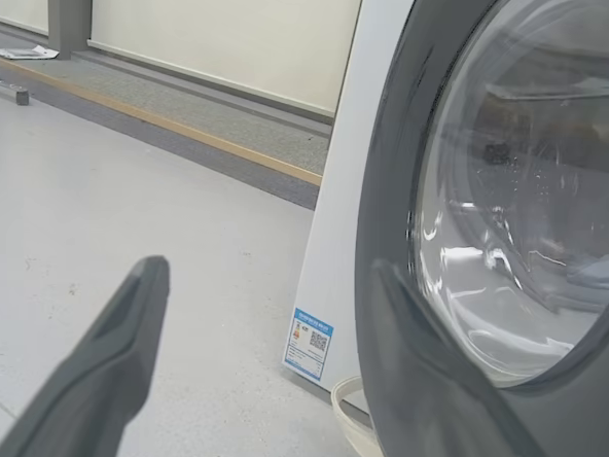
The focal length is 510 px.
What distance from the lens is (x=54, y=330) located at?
86.1cm

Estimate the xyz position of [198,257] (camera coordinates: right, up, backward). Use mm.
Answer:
(-246, -68, -1165)

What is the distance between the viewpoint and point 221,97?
74.78 inches

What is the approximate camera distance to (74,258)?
1062 millimetres

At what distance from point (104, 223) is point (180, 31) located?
3.468 feet

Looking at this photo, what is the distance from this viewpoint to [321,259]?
0.730 meters

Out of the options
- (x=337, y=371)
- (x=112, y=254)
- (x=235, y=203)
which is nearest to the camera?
(x=337, y=371)

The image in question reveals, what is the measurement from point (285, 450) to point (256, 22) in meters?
1.486

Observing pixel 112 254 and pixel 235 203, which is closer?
pixel 112 254

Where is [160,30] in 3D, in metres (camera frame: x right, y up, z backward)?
(-0.577, 0.798, -1.992)

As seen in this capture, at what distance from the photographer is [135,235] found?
1.194 m

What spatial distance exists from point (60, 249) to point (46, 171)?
46.1 cm

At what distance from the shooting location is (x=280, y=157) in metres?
1.520

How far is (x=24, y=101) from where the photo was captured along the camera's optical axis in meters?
1.929

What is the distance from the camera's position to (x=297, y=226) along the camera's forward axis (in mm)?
1384

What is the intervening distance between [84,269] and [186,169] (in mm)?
654

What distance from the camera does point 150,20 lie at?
1.997 meters

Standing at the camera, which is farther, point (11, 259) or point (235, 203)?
point (235, 203)

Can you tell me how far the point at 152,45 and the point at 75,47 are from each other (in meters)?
0.403

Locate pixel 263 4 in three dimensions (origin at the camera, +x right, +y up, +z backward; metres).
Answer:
(-0.142, 0.780, -1.734)

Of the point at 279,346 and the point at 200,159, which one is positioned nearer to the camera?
the point at 279,346

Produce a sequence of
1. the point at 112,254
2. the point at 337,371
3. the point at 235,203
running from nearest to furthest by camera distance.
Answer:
1. the point at 337,371
2. the point at 112,254
3. the point at 235,203

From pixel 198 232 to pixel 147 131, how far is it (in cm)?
66.3
